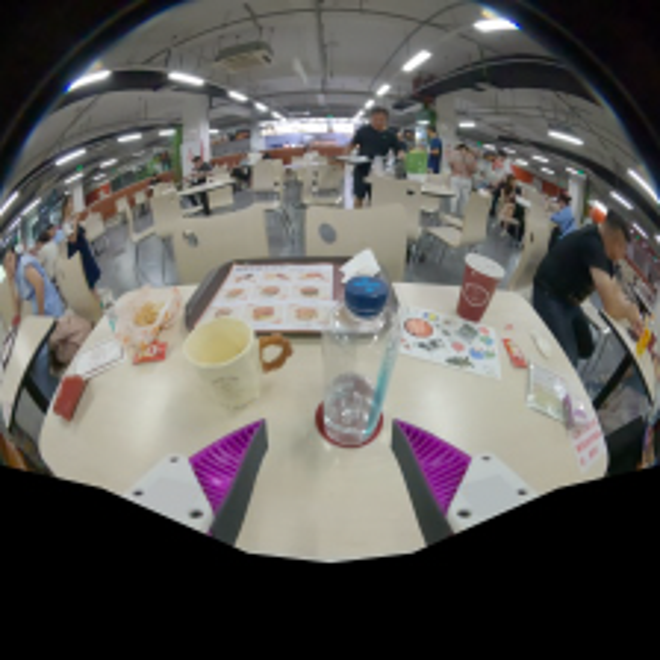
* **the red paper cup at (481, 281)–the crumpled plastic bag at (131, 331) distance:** 0.68 m
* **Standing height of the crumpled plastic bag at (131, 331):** 0.06 m
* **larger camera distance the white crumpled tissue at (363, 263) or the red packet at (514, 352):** the white crumpled tissue
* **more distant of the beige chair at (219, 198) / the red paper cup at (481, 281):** the beige chair
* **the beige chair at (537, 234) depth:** 1.01 m
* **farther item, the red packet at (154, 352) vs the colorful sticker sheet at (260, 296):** the colorful sticker sheet
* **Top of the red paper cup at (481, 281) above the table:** 0.12 m
